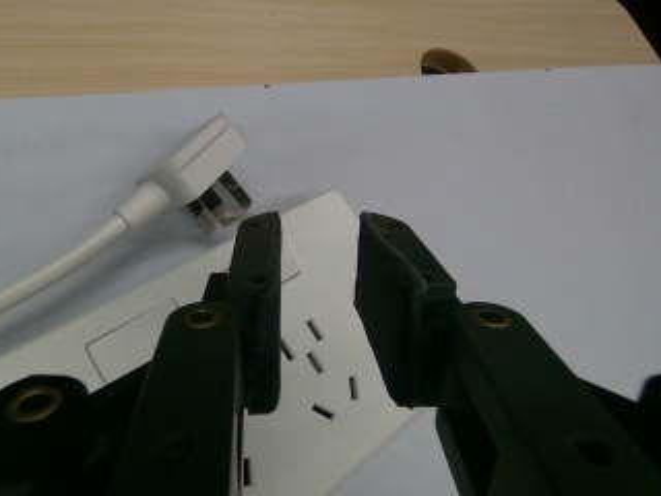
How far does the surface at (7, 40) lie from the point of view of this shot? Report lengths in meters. 0.196 metres
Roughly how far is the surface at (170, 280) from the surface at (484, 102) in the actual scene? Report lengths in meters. 0.216 metres
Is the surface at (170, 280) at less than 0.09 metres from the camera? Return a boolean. false
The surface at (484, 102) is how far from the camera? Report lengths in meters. 0.272 metres
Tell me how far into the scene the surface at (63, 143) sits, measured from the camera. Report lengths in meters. 0.169 metres
